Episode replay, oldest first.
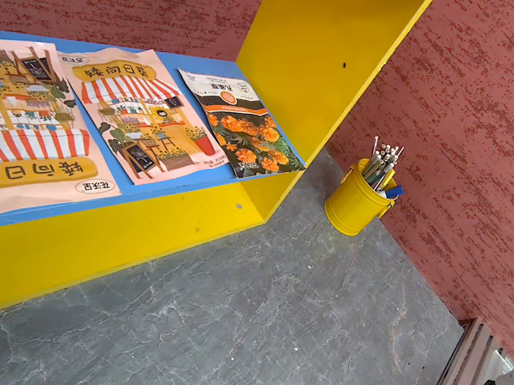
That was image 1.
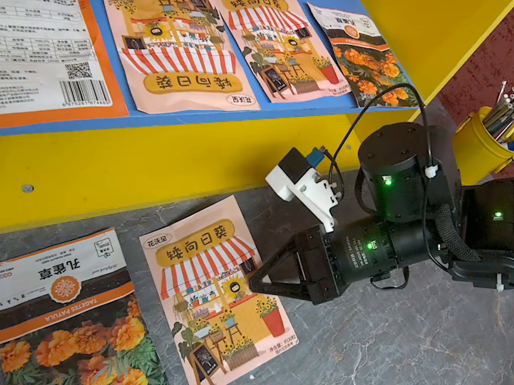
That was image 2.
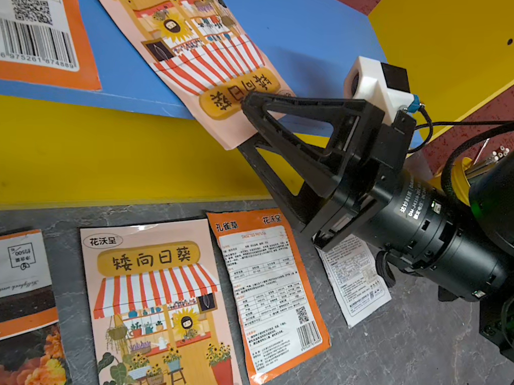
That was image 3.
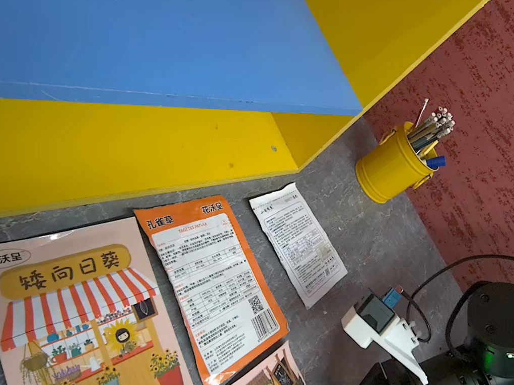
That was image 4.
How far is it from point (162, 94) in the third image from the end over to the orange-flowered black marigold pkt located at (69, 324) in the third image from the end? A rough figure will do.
Around 8 in

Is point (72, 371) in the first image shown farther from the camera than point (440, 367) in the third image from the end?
No

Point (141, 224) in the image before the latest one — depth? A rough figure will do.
Around 13 in

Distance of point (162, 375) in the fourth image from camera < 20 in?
Yes

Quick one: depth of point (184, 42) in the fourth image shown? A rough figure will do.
Around 11 in

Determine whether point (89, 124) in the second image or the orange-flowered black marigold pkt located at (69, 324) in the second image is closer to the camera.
Point (89, 124) in the second image

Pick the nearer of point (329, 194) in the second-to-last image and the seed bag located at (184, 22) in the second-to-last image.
Point (329, 194) in the second-to-last image

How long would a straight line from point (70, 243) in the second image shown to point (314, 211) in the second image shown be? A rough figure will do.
Around 10 in

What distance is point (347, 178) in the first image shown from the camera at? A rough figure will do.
Around 25 in

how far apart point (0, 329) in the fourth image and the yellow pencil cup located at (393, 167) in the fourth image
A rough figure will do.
Around 21 in

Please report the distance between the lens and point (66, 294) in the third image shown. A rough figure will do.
Around 11 in

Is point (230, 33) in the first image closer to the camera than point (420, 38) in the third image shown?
No

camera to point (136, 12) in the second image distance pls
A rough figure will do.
Around 14 in

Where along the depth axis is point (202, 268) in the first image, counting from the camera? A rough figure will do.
Around 19 in

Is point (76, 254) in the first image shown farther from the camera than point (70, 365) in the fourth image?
Yes

